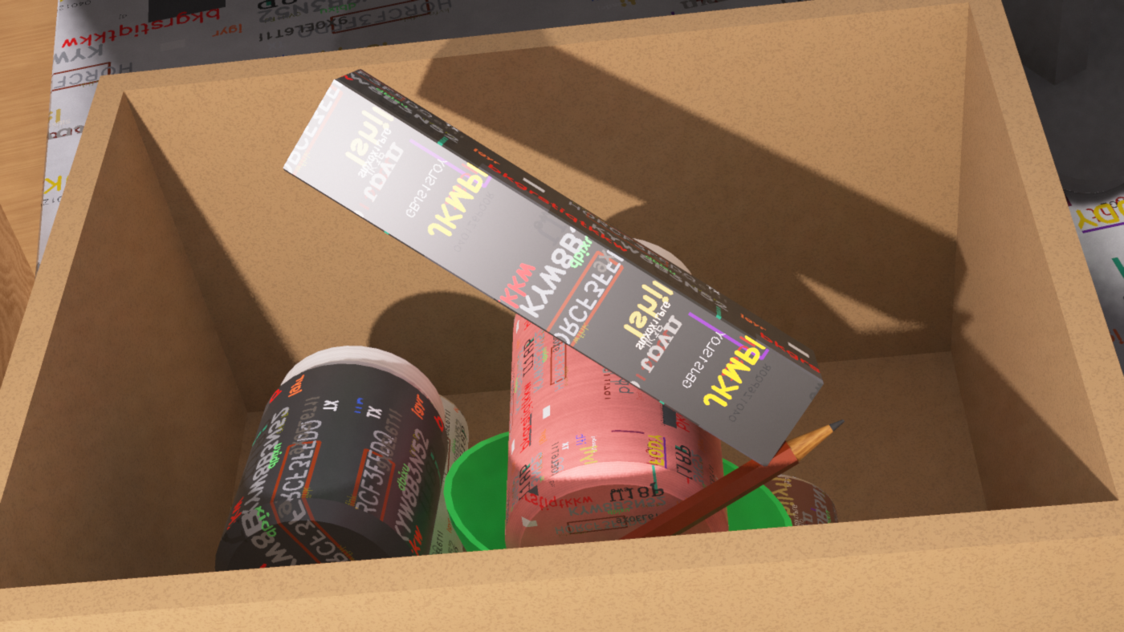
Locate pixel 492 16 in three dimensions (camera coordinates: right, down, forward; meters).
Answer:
(-0.047, -0.204, 1.148)

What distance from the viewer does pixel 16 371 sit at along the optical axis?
635 millimetres

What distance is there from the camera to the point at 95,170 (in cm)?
71.7

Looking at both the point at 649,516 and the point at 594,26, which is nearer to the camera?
the point at 649,516

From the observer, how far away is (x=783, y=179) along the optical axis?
2.603 feet

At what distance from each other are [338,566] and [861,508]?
33.9cm

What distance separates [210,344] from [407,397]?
0.181 metres

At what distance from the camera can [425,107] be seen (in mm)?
763

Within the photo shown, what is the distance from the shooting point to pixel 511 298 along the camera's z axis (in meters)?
0.610

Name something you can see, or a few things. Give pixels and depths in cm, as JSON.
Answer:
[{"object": "box", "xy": [556, 265], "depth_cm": 60.6}]

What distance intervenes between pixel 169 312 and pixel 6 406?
0.174 m

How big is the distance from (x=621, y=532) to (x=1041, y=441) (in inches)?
6.51

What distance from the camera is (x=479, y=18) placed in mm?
1148

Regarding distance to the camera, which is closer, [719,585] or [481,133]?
[719,585]

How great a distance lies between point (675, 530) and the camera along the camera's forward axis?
62.1cm

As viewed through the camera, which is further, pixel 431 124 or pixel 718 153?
pixel 718 153

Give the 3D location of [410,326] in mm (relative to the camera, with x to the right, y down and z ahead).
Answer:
(-77, 5, 862)

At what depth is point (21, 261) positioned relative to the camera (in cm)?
147.3
